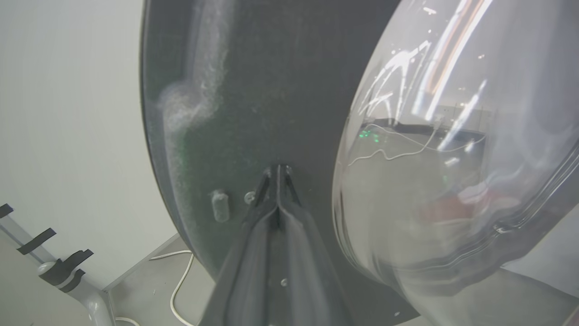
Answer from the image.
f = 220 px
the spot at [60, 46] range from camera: 430mm.
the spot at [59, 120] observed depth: 474mm.
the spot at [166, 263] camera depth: 814mm.
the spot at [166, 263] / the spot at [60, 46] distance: 731mm.
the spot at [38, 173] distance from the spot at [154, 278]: 494mm.
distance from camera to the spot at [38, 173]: 478mm.
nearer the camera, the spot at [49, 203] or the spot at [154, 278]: The spot at [49, 203].
